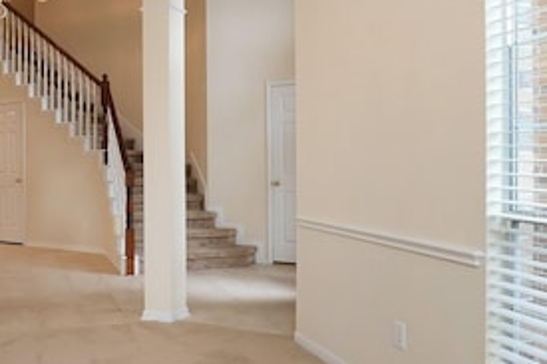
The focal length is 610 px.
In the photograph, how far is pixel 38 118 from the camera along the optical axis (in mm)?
7432

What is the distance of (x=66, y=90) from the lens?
23.1ft

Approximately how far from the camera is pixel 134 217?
21.3 feet

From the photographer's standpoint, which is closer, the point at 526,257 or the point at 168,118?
the point at 526,257

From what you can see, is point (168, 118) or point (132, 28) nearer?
point (168, 118)

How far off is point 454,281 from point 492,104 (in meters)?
0.72

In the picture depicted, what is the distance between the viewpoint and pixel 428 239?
275 cm

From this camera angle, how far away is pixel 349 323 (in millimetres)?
3368

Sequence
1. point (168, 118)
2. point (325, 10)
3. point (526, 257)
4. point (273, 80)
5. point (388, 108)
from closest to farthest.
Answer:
point (526, 257) → point (388, 108) → point (325, 10) → point (168, 118) → point (273, 80)

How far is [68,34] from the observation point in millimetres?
8402

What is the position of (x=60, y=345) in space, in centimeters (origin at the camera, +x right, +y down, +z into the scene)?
(-134, 102, 368)

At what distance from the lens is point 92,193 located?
7111 mm

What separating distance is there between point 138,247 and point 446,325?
4.23 metres

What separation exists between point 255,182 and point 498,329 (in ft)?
15.5

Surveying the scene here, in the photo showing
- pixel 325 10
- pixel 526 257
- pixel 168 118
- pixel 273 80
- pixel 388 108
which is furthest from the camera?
pixel 273 80

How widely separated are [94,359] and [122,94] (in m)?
5.19

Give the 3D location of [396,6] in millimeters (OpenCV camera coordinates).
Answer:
(548, -812, 2909)

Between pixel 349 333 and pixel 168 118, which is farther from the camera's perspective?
pixel 168 118

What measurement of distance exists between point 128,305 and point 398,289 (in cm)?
255

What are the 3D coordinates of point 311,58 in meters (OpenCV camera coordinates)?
(0.21, -0.74, 3.71)

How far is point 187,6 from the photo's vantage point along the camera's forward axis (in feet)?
24.0

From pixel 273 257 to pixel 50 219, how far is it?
9.49 feet

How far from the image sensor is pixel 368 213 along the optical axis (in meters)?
3.17
